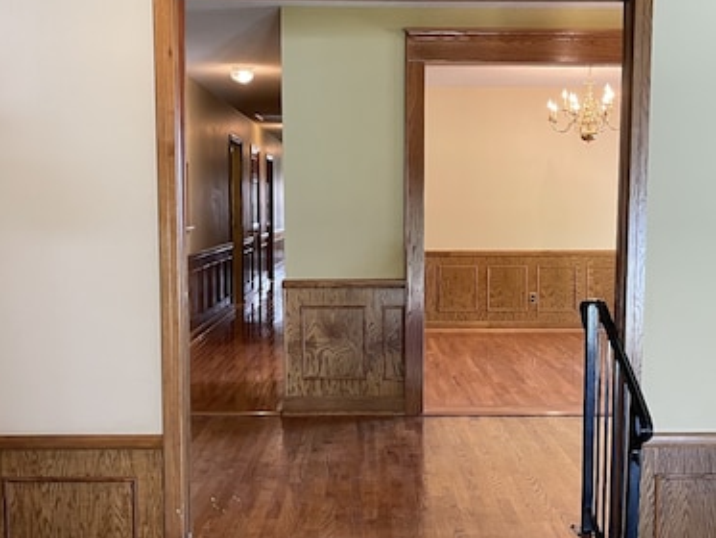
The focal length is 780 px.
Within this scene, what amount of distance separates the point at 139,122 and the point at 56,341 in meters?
0.78

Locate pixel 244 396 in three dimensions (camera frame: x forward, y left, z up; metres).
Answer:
(5.15, 0.74, -0.84)

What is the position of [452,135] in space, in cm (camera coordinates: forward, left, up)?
(789, -95, 134)

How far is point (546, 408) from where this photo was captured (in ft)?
15.5

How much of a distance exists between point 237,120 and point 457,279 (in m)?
3.37

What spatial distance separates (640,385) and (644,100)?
0.95 m

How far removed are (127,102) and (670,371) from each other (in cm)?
202

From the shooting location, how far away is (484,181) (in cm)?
788

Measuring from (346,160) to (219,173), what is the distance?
376 centimetres

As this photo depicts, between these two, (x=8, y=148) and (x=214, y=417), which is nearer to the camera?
(x=8, y=148)

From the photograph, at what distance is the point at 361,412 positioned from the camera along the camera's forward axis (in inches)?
187

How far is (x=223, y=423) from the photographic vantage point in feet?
14.8

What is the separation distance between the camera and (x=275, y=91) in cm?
763

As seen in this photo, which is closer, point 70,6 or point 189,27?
point 70,6

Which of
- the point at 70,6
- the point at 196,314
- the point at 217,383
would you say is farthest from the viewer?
the point at 196,314

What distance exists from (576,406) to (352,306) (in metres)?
1.52

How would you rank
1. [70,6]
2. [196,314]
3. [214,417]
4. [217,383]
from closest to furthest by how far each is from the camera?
[70,6]
[214,417]
[217,383]
[196,314]

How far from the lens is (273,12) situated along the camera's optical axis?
4604 millimetres

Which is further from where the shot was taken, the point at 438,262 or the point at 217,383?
the point at 438,262

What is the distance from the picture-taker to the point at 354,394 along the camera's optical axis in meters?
4.79

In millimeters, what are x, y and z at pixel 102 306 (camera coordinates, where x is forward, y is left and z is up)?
(2641, 845, -126)

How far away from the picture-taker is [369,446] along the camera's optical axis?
405 cm

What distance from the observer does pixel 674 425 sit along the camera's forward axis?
2635mm
